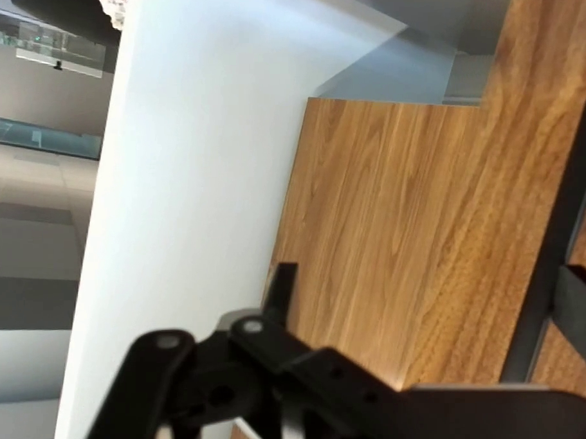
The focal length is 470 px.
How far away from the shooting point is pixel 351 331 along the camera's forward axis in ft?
2.220

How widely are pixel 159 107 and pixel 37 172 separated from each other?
513.0 centimetres

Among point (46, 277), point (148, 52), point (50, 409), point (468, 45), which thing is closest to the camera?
point (148, 52)

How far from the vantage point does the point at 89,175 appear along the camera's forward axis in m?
5.508

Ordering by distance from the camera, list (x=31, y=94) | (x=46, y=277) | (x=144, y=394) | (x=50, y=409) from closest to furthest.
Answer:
(x=144, y=394) → (x=50, y=409) → (x=46, y=277) → (x=31, y=94)

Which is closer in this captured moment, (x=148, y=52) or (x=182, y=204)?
(x=148, y=52)

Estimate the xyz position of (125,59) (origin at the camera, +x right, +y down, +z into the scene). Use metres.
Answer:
(-0.265, -0.255, 0.782)

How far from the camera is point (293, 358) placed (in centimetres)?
9.7

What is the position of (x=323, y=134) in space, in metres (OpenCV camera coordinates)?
(0.052, -0.145, 0.806)

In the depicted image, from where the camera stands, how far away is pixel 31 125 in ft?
20.423

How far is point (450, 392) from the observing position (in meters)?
0.089

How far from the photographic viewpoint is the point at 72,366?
897mm

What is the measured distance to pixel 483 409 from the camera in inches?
3.41

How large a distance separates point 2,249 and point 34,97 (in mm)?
3710

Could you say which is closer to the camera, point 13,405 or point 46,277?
point 13,405

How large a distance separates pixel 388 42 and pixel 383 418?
3.065ft

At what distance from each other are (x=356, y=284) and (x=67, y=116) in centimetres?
649.6

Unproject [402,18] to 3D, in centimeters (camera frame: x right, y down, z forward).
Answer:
(19.3, -35.3, 81.8)

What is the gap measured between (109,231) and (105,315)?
0.157 meters

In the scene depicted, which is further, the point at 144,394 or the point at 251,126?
the point at 251,126

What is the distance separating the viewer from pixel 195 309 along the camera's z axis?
92.4 cm

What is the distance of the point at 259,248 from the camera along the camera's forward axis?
36.64 inches

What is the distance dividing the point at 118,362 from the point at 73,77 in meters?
6.166
